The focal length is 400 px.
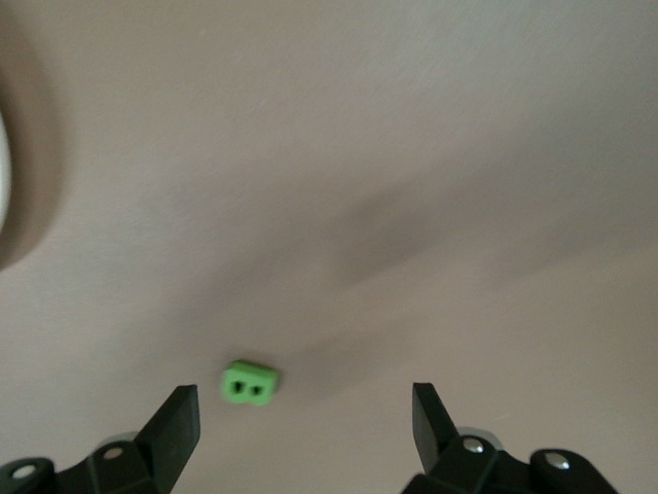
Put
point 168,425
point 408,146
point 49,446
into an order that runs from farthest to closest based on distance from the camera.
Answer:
point 49,446 → point 408,146 → point 168,425

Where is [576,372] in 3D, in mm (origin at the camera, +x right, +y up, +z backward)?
(151, -76, -243)

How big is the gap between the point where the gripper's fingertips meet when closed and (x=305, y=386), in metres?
0.096

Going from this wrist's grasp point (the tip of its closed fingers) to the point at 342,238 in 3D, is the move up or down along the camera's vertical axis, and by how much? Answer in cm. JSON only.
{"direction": "up", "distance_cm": 6.6}

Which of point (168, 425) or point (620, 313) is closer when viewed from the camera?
point (168, 425)

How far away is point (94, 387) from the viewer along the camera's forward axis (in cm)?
26.5

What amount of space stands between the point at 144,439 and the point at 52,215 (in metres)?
0.174

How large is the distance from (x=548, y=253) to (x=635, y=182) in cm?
5.6

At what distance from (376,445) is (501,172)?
19.1 centimetres

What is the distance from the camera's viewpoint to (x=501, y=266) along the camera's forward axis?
0.225 meters

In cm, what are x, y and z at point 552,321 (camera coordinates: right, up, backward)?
(13.1, -4.3, -23.3)

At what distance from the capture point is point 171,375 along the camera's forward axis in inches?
10.18

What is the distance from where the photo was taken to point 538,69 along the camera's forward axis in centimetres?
19.4

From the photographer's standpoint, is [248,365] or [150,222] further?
[248,365]

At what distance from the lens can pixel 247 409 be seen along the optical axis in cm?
26.4

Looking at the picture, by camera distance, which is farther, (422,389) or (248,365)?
(248,365)

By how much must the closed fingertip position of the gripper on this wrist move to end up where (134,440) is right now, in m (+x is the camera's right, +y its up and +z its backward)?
(-0.046, 0.004, 0.050)

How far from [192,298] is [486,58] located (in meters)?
0.208

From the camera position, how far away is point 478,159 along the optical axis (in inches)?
8.19

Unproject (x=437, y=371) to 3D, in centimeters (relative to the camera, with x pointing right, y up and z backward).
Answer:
(6.6, -7.6, -24.7)

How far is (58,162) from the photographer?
219 mm

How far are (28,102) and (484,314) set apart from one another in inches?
10.98

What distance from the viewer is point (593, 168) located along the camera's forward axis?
206 millimetres

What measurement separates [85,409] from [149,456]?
0.664ft

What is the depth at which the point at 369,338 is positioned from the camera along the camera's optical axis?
0.796ft

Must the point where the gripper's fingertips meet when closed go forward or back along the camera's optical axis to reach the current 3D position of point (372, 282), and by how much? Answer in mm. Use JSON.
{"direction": "forward", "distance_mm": 68}

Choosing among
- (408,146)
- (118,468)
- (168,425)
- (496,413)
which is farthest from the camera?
(496,413)
